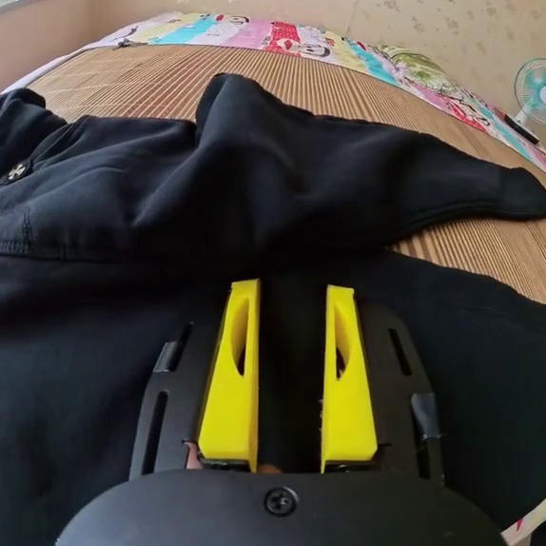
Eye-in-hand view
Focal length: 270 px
The distance from the camera to the surface at [476, 224] is 275 millimeters.
The range from the camera to the surface at [340, 88] is 459 millimeters.
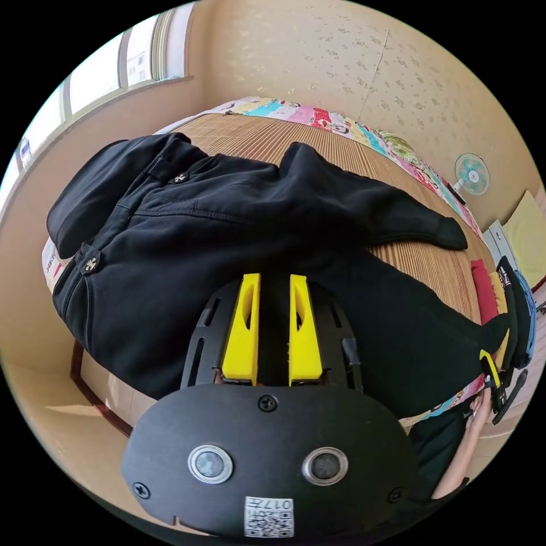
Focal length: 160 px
The distance from the camera to the surface at [277, 145] is 350 millimeters.
The range from the camera to the surface at [282, 411] is 43 millimeters.
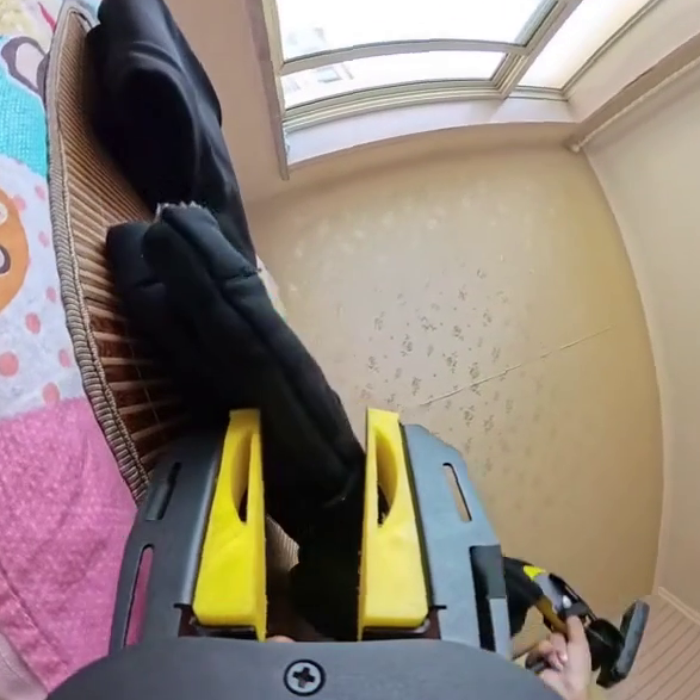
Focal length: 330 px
The distance from the camera to the surface at [598, 551] is 1898 millimeters.
The range from the camera to the surface at [267, 254] is 1827 millimeters.
